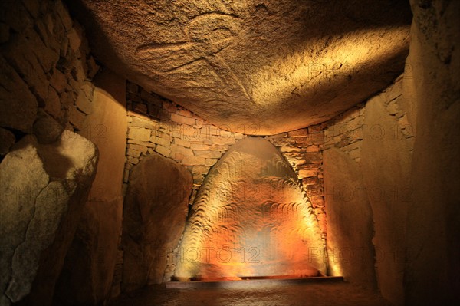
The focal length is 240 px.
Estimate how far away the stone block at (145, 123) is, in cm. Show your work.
Edge pixels: (128, 120), (158, 124)
Real span ~ 42.1 cm
Span in pixels = sqrt((158 - 128)**2 + (124 - 120)**2) = 30 px
Depth = focal length * real span / span in pixels = 240 * 42.1 / 30 = 336.8 cm
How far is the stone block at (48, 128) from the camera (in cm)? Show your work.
Edge pixels: (34, 120), (59, 139)
Real span ~ 20.8 cm
Span in pixels = sqrt((59 - 34)**2 + (139 - 120)**2) = 31 px
Depth = focal length * real span / span in pixels = 240 * 20.8 / 31 = 161.0 cm
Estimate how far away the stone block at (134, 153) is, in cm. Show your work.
Edge pixels: (127, 151), (140, 154)
Real span ~ 17.7 cm
Span in pixels = sqrt((140 - 127)**2 + (154 - 151)**2) = 13 px
Depth = focal length * real span / span in pixels = 240 * 17.7 / 13 = 326.8 cm
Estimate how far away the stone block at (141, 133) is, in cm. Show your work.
Edge pixels: (128, 132), (150, 135)
Real span ~ 30.4 cm
Span in pixels = sqrt((150 - 128)**2 + (135 - 132)**2) = 22 px
Depth = focal length * real span / span in pixels = 240 * 30.4 / 22 = 331.6 cm
